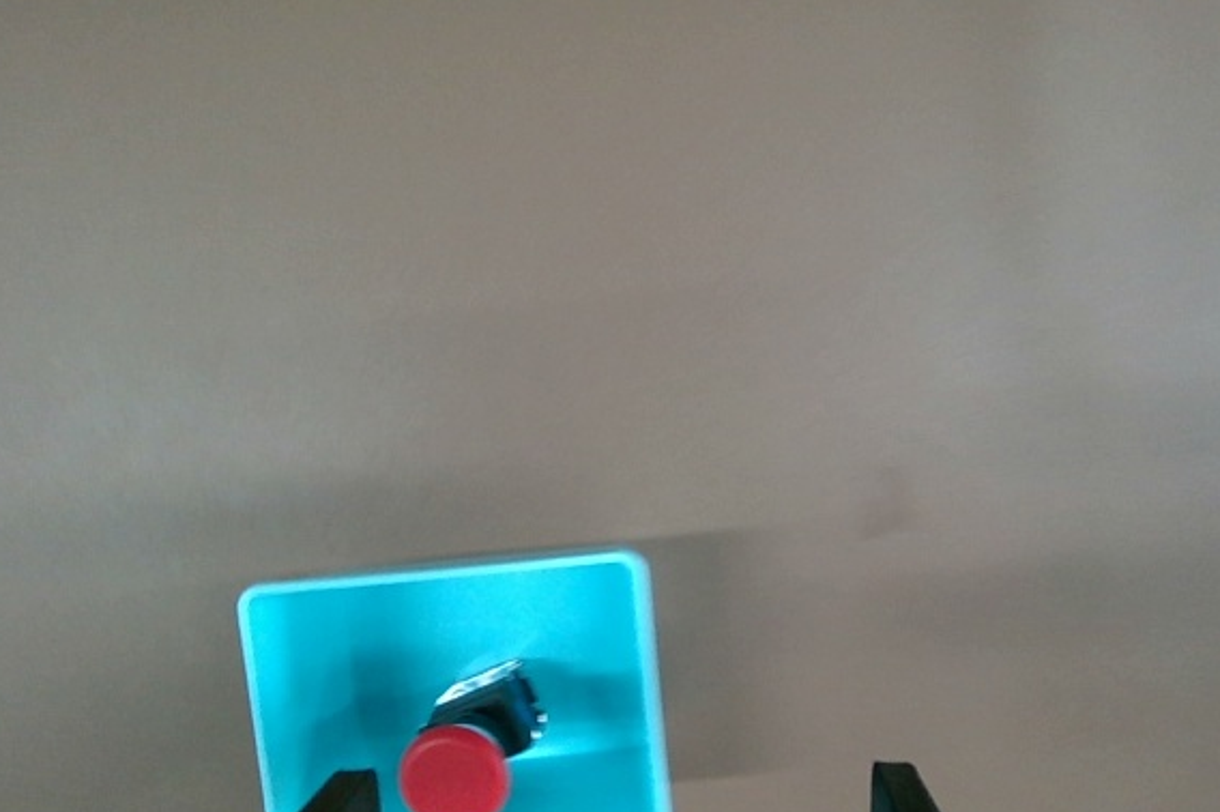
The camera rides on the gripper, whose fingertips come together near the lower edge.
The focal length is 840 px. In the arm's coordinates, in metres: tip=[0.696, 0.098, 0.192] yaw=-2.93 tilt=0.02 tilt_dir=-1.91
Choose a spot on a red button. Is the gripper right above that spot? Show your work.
Red button: pixel (454, 772)
Where the gripper would land: (653, 605)
Error right in the image ≈ -0.070 m
Error up in the image ≈ -0.049 m
Image right, in the arm's axes = (cos(yaw), sin(yaw)) = (cos(-2.93), sin(-2.93)) = (-0.978, -0.210)
Image up, in the arm's axes = (-sin(yaw), cos(yaw)) = (0.210, -0.978)
Move = error right × image right + error up × image up = -0.070 × (-0.978, -0.210) + (-0.049) × (0.210, -0.978) = (0.058, 0.063) m
New position = tip + move = (0.696, 0.098) + (0.058, 0.063) = (0.754, 0.161) m
Distance to move = √(0.058² + 0.063²) = 0.086 m
Lined up (within 0.02 m)? 0.086 ≥ 0.02, so no
